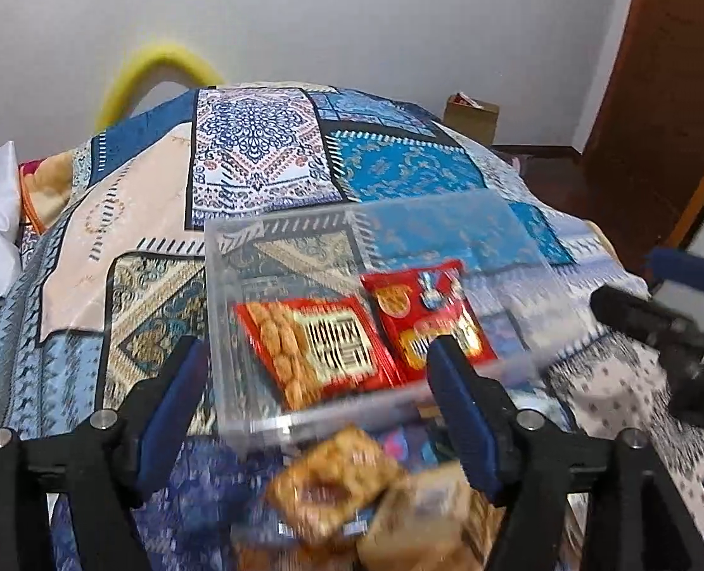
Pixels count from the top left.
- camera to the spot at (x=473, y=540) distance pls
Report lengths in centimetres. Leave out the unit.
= 15.3
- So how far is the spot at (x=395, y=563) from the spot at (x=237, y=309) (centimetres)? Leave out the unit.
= 19.2
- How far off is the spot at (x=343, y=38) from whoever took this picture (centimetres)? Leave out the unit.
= 116.1
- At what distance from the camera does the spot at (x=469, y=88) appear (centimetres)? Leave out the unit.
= 147.9
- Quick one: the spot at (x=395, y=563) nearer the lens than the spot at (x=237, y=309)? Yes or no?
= yes
